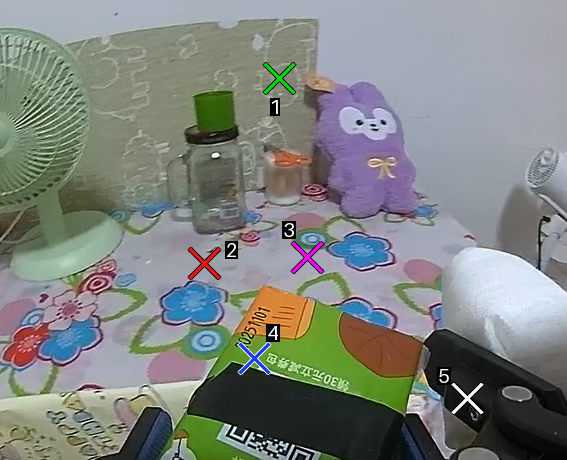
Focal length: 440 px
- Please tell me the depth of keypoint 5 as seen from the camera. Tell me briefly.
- The distance between the lens and keypoint 5 is 9.2 centimetres.
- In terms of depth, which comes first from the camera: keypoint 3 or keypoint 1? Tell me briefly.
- Between keypoint 3 and keypoint 1, the one closer to the camera is keypoint 3.
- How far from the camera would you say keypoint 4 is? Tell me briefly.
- Keypoint 4 appears at a camera distance of 10.9 centimetres.
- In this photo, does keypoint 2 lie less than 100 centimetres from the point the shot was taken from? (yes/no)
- yes
